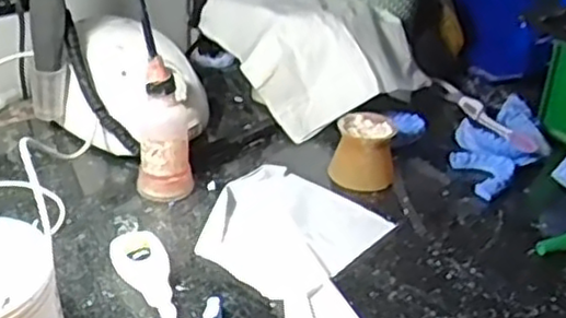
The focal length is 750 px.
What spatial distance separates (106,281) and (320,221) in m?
0.162

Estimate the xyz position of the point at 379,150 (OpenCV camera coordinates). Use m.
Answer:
(0.073, -0.007, 0.592)

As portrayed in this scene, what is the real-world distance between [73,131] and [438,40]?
0.366m

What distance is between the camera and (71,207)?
0.560 m

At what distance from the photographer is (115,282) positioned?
48.6 cm

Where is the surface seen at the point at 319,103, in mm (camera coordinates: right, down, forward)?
(30, -48, 654)

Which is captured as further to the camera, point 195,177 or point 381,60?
point 381,60

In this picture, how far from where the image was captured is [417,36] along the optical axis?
0.724 meters

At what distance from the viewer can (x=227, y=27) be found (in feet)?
2.269

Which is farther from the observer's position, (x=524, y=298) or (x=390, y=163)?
(x=390, y=163)

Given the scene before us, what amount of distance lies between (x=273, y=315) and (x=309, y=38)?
268 mm

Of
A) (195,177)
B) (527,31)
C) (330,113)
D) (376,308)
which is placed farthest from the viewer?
(527,31)

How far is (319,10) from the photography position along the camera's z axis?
0.660 m

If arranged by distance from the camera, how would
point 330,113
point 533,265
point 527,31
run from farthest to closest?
point 527,31
point 330,113
point 533,265

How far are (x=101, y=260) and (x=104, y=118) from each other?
13.7 cm

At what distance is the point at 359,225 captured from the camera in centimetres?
56.0

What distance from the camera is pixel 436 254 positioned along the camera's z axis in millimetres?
535

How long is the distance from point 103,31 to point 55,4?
8.3 cm

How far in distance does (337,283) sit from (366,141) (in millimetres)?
136

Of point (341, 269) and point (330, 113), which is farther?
point (330, 113)

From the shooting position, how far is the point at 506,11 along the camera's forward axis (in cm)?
73.8

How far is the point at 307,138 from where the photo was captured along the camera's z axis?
663 millimetres

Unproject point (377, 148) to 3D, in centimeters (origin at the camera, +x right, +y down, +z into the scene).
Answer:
(7.2, -0.8, 59.1)
